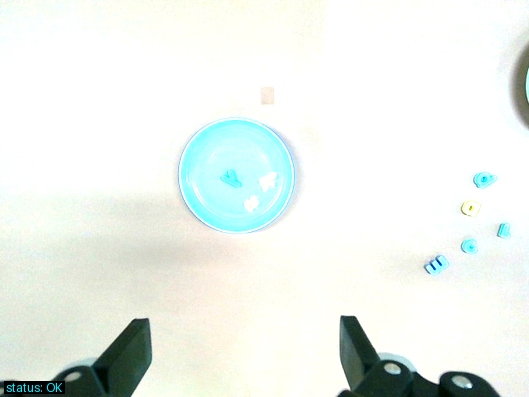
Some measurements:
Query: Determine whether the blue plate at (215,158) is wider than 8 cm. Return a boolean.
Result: true
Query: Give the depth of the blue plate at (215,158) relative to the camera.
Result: about 56.4 cm
